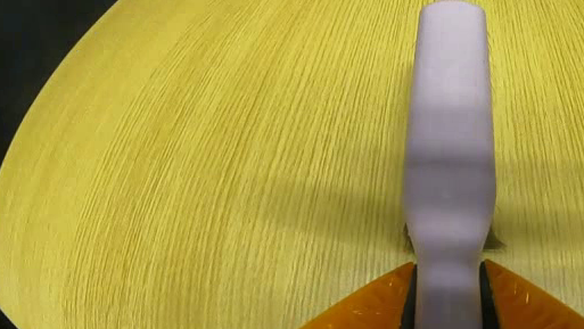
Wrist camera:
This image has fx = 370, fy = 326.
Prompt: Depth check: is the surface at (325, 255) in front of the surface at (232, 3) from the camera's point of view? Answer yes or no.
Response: yes

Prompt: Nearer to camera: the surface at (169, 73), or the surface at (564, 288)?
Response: the surface at (564, 288)

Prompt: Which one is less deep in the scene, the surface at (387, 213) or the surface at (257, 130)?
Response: the surface at (387, 213)

